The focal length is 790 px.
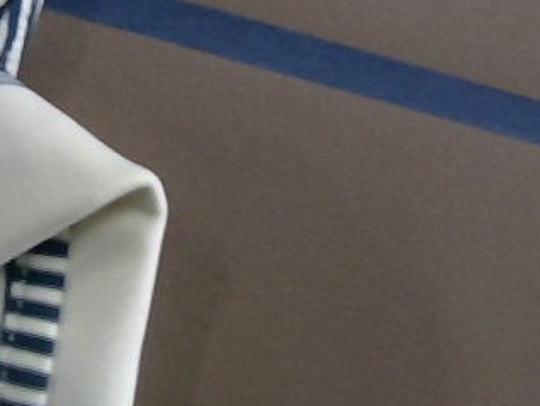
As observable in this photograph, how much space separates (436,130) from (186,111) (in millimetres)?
59

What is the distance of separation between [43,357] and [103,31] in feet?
0.230

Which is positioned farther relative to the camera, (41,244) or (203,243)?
(203,243)

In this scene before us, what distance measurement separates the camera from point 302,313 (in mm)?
181

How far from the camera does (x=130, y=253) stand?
15.8cm

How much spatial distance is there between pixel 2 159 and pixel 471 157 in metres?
0.107

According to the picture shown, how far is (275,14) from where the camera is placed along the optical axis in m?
0.179

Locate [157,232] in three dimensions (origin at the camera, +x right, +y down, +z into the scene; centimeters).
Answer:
(-2.3, 0.6, 16.0)

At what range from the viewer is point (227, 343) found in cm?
17.6

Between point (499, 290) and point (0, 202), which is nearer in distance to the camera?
point (0, 202)

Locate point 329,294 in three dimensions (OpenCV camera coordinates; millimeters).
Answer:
(13, 21, 182)

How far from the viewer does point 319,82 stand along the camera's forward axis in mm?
181

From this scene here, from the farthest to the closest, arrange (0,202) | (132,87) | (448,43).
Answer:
(448,43) → (132,87) → (0,202)

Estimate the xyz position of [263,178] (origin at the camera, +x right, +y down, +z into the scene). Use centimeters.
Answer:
(-0.2, -0.6, 17.8)

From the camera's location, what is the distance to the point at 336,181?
183mm

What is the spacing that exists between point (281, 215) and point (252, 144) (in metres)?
0.017

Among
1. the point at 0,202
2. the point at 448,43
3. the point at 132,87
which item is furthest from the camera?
the point at 448,43

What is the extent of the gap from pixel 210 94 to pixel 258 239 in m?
0.034

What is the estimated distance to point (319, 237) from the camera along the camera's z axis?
18.2 cm

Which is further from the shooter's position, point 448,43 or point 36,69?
point 448,43

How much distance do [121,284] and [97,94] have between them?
0.042 metres

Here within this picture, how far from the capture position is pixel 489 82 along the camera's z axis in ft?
0.633

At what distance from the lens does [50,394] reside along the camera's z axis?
0.154 m
